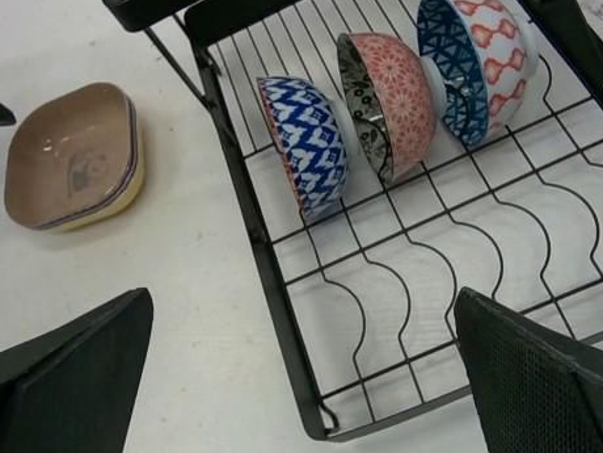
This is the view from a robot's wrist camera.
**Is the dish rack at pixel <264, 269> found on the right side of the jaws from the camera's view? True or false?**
false

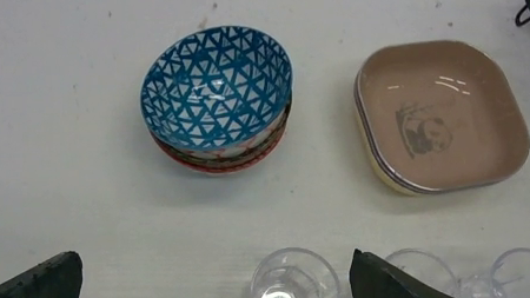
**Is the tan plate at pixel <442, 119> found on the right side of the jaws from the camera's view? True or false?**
true

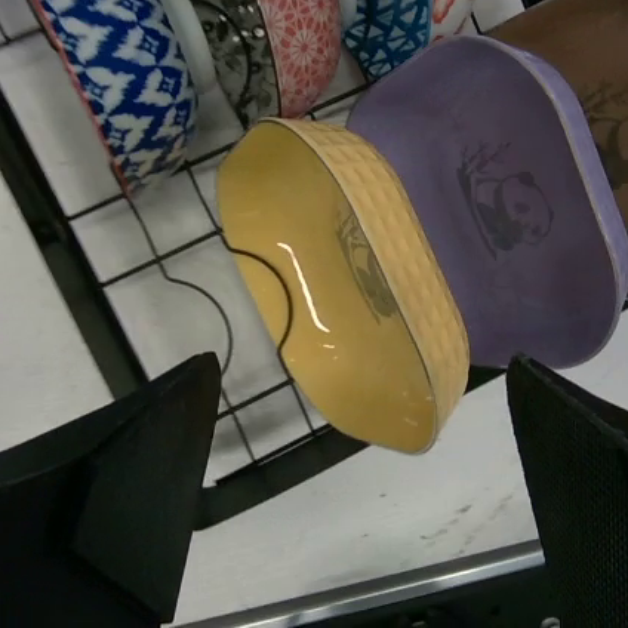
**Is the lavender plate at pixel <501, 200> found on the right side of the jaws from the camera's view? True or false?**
true

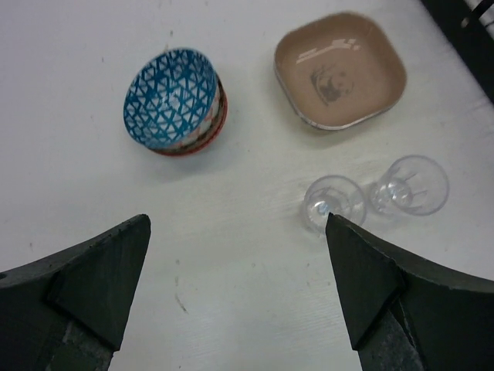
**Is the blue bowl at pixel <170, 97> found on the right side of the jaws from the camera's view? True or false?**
false

